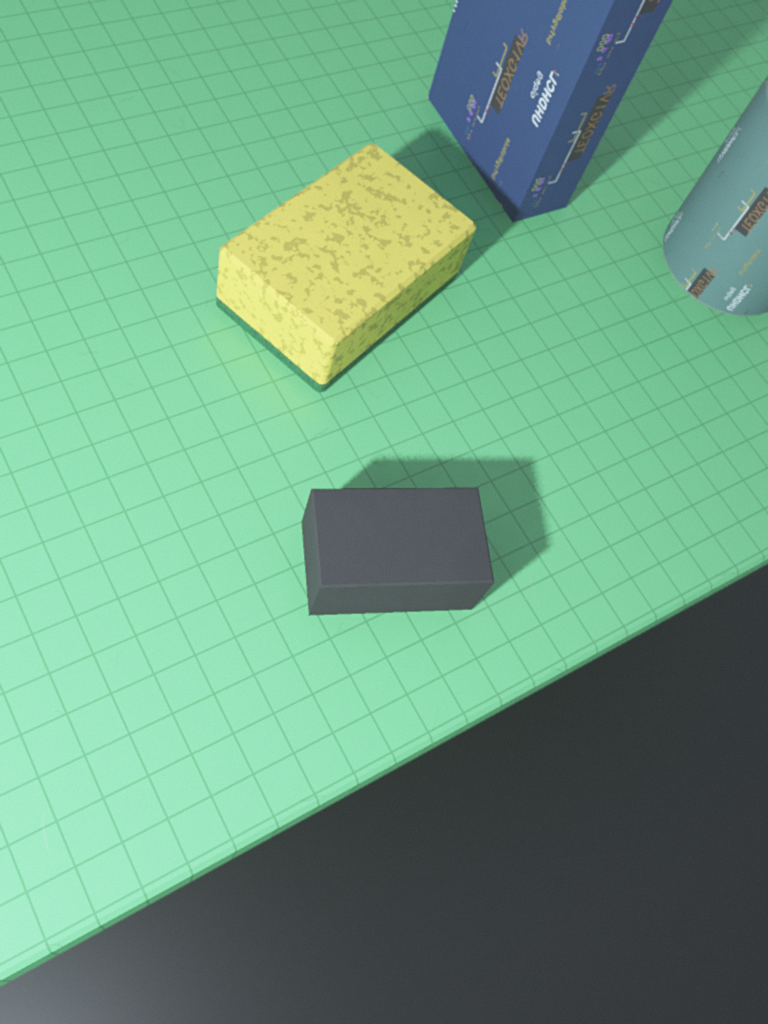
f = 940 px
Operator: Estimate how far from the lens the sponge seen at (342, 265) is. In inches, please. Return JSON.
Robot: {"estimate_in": 16.3}
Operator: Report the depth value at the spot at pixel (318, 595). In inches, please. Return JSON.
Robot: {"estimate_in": 14.2}
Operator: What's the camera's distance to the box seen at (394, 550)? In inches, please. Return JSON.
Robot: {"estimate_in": 14.4}
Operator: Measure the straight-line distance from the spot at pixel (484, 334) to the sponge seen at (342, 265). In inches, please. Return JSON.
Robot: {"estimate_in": 3.4}
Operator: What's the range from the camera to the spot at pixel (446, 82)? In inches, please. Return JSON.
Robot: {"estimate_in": 20.1}
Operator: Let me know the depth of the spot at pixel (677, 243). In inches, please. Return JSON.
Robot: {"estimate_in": 19.5}
